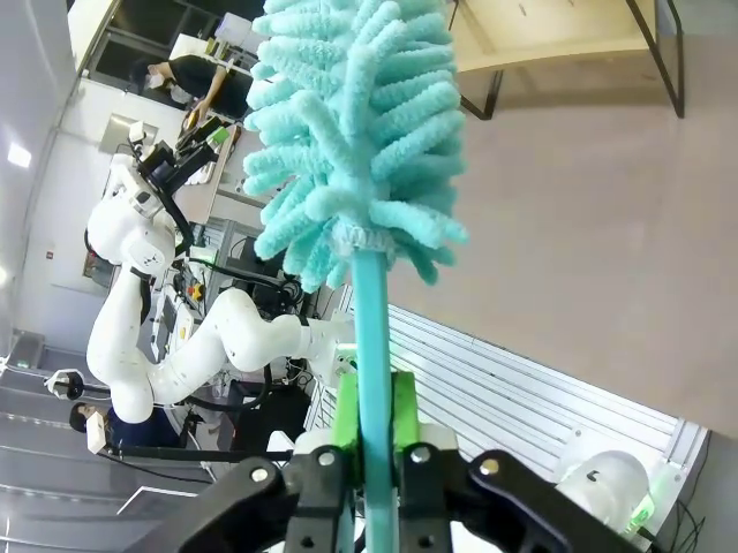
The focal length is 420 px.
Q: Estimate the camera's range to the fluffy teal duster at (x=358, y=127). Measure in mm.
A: 110
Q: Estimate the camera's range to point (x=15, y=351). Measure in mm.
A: 3980
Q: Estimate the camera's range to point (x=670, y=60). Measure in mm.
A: 479
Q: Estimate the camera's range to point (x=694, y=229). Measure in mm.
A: 445
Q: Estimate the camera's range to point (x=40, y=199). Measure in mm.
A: 4626
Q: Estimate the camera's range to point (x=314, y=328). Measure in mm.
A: 1078
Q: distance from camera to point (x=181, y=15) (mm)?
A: 4846
